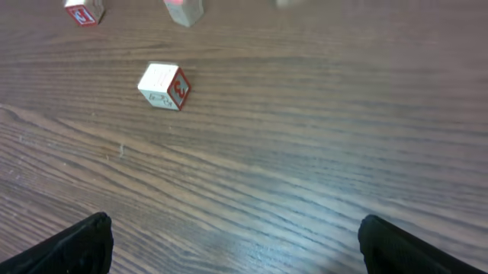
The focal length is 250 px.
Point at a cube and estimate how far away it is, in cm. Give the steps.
Position in the image: (165, 87)
Opposite edges: (143, 74), (186, 96)
Size in pixels = sqrt((186 - 143)^2 + (96 - 74)^2) = 48 px
Physical size: about 4.2 cm
Distance = focal length * physical size / size in pixels = 250 * 4.2 / 48 = 21.9 cm
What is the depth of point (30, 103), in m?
0.28
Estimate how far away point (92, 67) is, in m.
0.29
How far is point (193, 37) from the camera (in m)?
0.28
